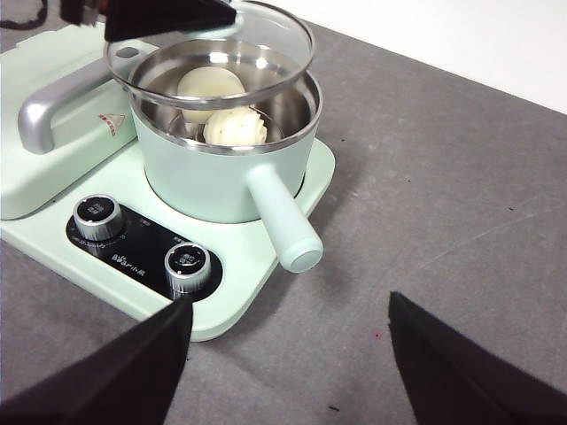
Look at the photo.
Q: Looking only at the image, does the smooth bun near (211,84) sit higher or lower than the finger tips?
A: higher
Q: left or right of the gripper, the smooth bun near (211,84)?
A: left
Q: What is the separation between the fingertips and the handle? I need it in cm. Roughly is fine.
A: 15
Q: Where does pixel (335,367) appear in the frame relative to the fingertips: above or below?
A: below
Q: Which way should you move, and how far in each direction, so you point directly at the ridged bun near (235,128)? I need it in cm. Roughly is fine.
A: 5 to the left / 2 up
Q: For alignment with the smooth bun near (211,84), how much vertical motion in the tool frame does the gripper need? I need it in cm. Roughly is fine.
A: 5 up
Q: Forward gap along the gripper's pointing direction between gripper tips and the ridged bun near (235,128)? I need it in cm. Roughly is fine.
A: 23
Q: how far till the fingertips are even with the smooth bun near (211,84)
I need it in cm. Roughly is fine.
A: 27
